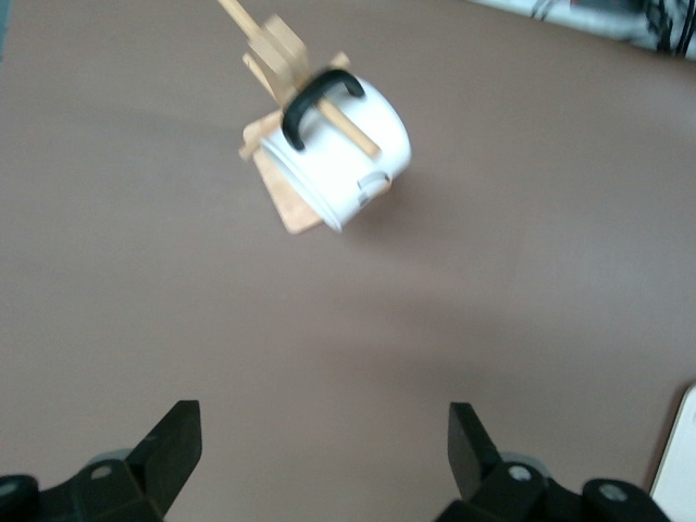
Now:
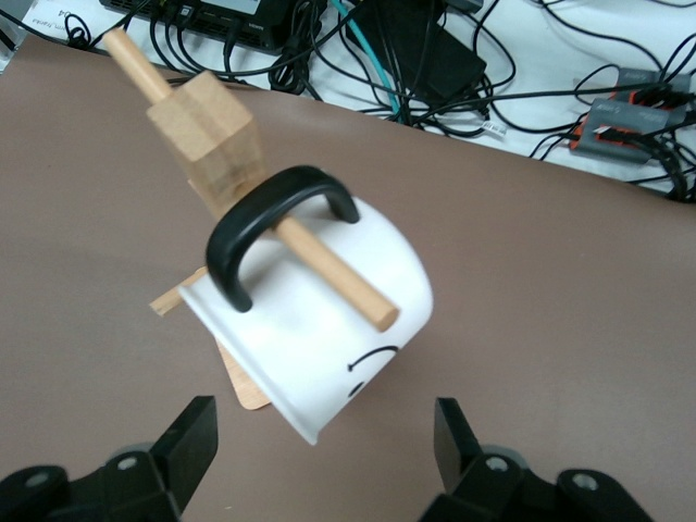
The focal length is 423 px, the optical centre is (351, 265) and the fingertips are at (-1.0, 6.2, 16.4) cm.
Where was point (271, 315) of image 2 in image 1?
[315, 156]
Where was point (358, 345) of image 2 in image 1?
[363, 170]
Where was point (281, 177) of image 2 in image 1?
[319, 76]
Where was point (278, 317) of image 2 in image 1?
[320, 157]
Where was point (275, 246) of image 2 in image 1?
[316, 115]
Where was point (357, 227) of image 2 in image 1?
[362, 101]
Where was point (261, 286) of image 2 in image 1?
[309, 138]
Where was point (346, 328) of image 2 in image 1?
[356, 160]
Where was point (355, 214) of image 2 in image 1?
[361, 92]
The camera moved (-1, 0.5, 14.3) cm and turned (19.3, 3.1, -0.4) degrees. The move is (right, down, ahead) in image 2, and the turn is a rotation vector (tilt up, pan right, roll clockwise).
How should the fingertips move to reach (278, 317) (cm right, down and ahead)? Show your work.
Match in image 1: (320, 157)
Lens distortion: small
Without the rotation = (320, 157) rotated by (-19.3, -3.1, 0.4) degrees = (298, 301)
Disparity in x = 298 − 278 = 20 px
Pixels from centre = 298 − 351 = -53 px
Depth = (focal length × move right − pixels from centre × move ahead) / disparity = (423 × (-1) − (-53) × 14.3) / 20 = (-423 − (-757.9)) / 20 = 334.9 / 20 = 16.7 cm
Right of the camera = (x − centre x) × depth / focal length = (278 − 351) × 16.7 / 423 = -2.9 cm
Down from the camera = (y − centre y) × depth / focal length = (317 − 265) × 16.7 / 423 = 2.1 cm
From the fingertips = (right, down, depth) − fingertips = (-2.9, 2.1, 16.7) − (-1.0, 6.2, 16.4) = (-1.9, -4.1, 0.3) cm
Would the fingertips close on that exact spot? no
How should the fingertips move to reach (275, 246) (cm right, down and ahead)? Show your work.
Match in image 1: (316, 115)
Lens distortion: small
Without the rotation = (316, 115) rotated by (-19.3, -3.1, 0.4) degrees = (296, 263)
Disparity in x = 296 − 275 = 21 px
Pixels from centre = 296 − 351 = -55 px
Depth = (focal length × move right − pixels from centre × move ahead) / disparity = (423 × (-1) − (-55) × 14.3) / 21 = (-423 − (-786.5)) / 21 = 363.5 / 21 = 17.3 cm
Right of the camera = (x − centre x) × depth / focal length = (275 − 351) × 17.3 / 423 = -3.1 cm
Down from the camera = (y − centre y) × depth / focal length = (246 − 265) × 17.3 / 423 = -0.8 cm
From the fingertips = (right, down, depth) − fingertips = (-3.1, -0.8, 17.3) − (-1.0, 6.2, 16.4) = (-2.1, -7.0, 0.9) cm
Would the fingertips close on that exact spot? no
